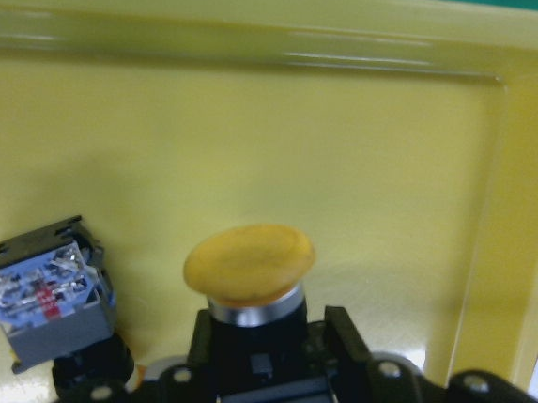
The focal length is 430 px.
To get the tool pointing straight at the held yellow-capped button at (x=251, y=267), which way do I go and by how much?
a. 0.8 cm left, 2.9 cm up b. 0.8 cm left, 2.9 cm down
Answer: a
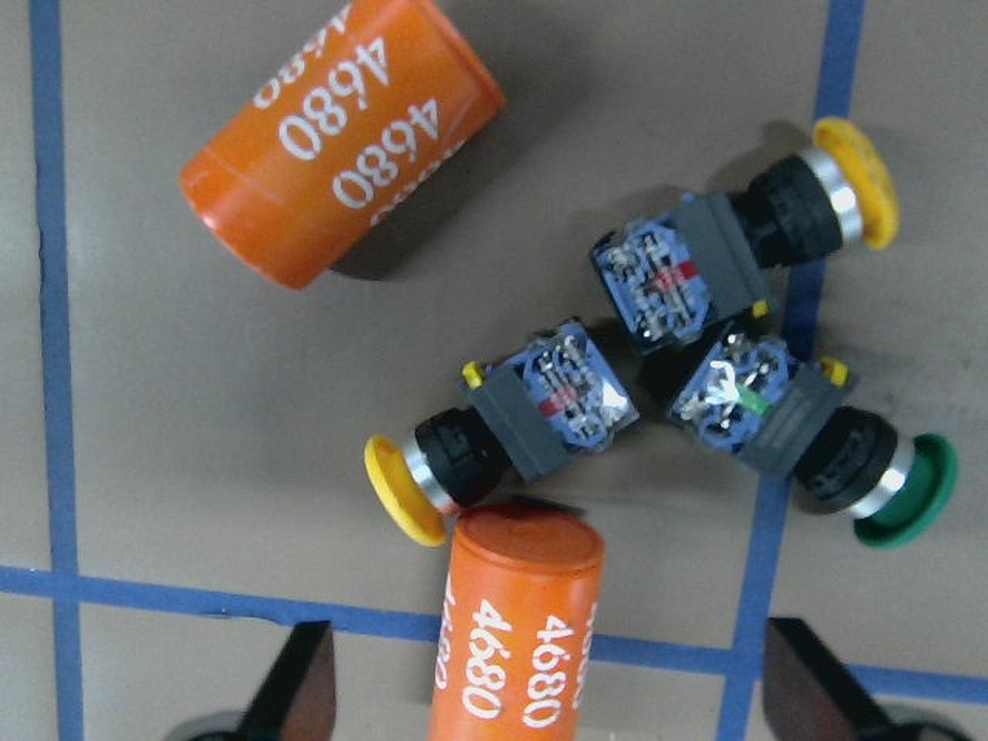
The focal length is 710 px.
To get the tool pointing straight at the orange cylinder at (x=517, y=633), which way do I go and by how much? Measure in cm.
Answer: 0.7 cm left, 1.8 cm down
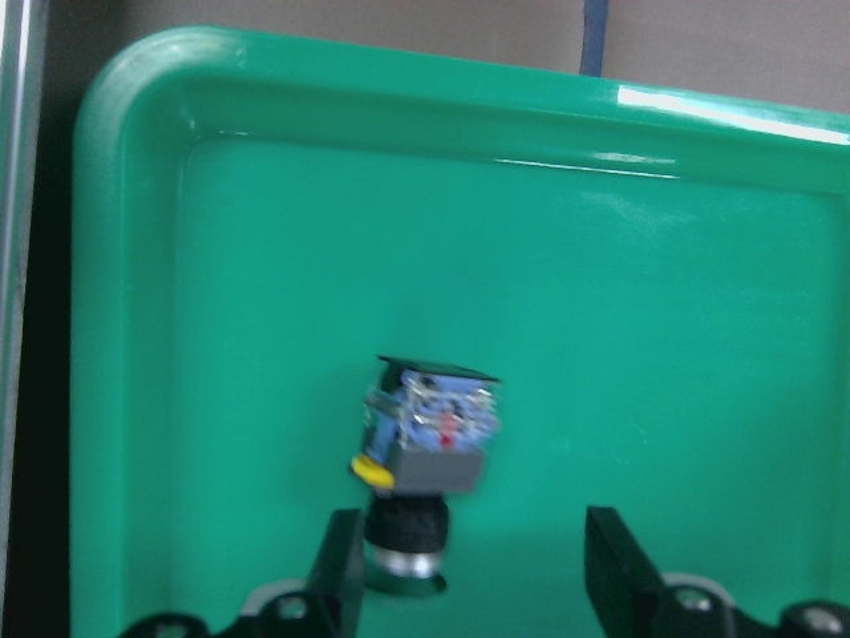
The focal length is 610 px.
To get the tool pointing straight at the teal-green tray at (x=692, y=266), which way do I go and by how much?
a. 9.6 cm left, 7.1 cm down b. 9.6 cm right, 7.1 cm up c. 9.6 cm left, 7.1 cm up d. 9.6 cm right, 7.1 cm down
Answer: b
